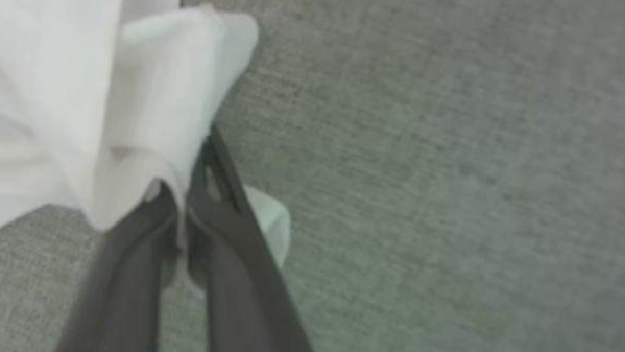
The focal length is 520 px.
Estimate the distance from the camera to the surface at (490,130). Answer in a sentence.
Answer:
Seen from the camera, the surface at (490,130) lies at a depth of 11.7 cm.
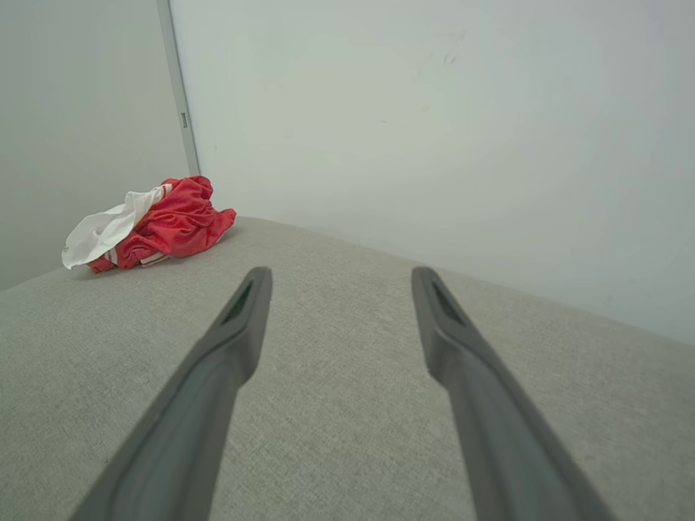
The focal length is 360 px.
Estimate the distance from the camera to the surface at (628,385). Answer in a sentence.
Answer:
Seen from the camera, the surface at (628,385) lies at a depth of 26.9 cm.
